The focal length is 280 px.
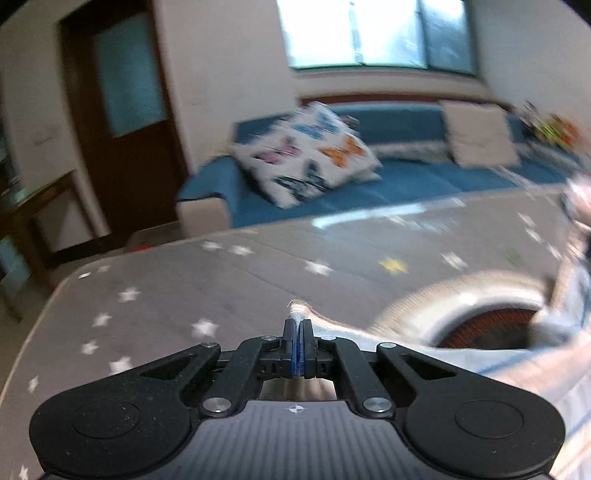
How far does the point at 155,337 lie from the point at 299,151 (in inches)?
45.66

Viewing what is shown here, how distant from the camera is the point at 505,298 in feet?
0.681

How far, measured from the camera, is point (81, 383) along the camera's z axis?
18.7 centimetres

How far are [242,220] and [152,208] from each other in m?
1.236

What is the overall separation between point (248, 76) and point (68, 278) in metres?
1.559

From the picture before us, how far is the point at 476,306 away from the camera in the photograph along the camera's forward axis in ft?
0.688

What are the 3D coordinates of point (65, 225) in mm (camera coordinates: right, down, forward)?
(-1955, -299, 1689)

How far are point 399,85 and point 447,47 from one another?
32.34 inches

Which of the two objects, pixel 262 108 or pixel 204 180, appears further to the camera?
pixel 262 108

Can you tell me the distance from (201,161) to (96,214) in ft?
3.225

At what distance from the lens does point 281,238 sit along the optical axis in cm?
34.9

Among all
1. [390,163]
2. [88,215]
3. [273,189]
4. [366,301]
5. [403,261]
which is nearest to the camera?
[366,301]

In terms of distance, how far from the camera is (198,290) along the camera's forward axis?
28.6 centimetres

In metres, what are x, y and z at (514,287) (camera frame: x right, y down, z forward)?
(0.221, 0.028, 0.214)

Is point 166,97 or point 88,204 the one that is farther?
point 88,204

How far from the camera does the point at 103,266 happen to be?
14.29 inches

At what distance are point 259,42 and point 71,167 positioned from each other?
161.1 cm

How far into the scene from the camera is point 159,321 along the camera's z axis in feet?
0.827

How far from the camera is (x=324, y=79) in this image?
1842 millimetres

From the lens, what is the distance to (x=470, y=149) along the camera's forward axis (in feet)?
4.640

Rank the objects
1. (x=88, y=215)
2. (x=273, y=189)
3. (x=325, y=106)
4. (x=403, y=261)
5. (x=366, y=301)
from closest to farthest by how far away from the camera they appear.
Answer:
(x=366, y=301), (x=403, y=261), (x=273, y=189), (x=325, y=106), (x=88, y=215)

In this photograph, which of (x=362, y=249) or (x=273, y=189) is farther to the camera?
(x=273, y=189)

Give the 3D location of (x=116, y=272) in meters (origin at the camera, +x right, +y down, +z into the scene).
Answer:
(-0.269, 0.017, 0.344)
